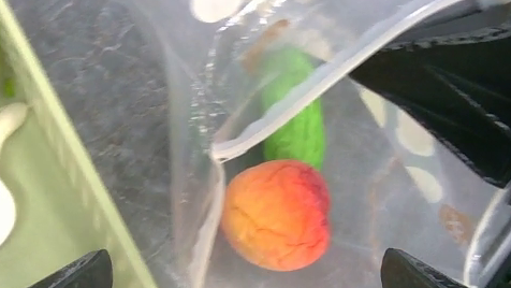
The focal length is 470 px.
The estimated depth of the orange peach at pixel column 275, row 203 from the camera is 0.241 m.
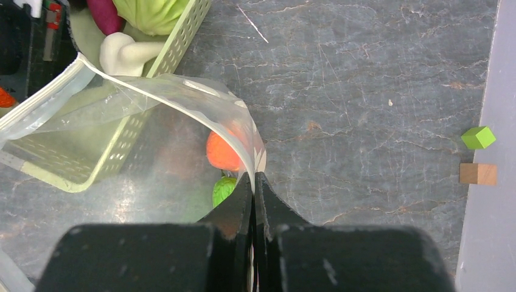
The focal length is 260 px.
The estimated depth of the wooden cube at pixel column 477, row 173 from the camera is 0.368 m.
